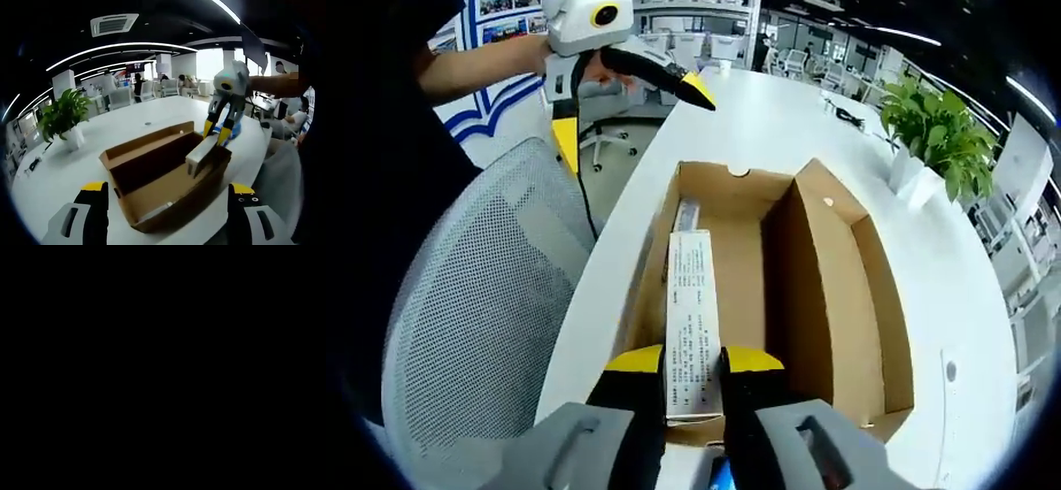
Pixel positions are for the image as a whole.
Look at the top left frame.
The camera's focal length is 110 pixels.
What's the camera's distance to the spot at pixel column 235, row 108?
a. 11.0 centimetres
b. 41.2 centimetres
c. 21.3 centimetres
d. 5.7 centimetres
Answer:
c
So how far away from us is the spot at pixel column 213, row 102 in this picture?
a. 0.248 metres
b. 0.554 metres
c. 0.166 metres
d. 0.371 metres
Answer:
a
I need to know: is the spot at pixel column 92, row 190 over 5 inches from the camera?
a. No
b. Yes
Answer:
a
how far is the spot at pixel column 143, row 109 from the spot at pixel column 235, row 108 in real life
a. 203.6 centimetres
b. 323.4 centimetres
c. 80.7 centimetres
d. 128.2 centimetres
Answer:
c
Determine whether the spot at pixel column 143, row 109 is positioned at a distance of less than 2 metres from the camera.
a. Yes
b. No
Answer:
a
